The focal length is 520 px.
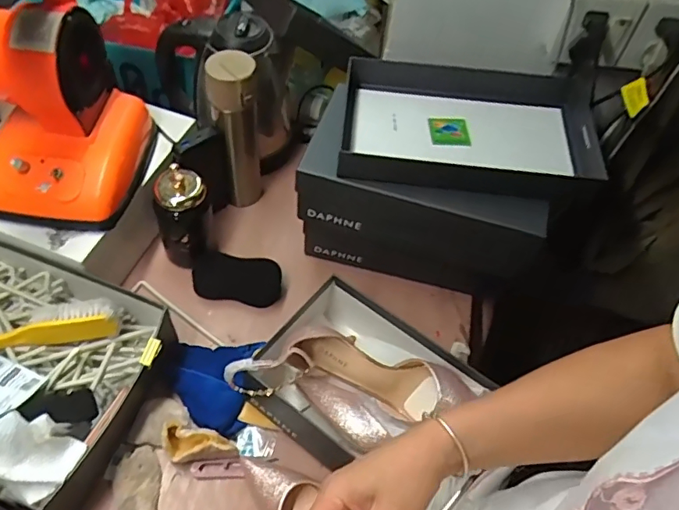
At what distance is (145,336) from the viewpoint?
65.8cm

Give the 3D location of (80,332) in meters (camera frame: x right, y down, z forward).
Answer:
(-0.320, 0.095, 0.612)

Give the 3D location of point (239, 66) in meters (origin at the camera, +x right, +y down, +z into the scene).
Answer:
(-0.129, -0.237, 0.668)

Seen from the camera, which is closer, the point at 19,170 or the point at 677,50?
the point at 19,170

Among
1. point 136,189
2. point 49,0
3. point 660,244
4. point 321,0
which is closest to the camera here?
point 49,0

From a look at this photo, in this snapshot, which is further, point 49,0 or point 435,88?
point 435,88

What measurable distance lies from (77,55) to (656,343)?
0.659m

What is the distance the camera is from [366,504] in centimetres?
36.6

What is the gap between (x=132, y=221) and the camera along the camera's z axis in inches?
27.87

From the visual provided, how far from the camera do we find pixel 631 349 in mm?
401

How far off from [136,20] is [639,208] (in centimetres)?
82.6

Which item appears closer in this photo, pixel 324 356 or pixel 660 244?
pixel 324 356

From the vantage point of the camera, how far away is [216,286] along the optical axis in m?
0.737

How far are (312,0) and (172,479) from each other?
2.778ft

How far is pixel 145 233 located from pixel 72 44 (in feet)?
0.829

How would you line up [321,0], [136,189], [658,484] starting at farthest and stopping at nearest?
[321,0]
[136,189]
[658,484]

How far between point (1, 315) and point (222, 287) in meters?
0.283

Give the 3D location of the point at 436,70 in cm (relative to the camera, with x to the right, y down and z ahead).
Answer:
(12.5, -24.1, 71.6)

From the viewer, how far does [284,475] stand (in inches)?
22.56

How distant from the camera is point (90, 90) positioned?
0.649m

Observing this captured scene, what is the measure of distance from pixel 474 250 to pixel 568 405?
295mm

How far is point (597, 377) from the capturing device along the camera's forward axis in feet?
1.294

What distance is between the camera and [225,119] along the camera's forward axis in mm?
699
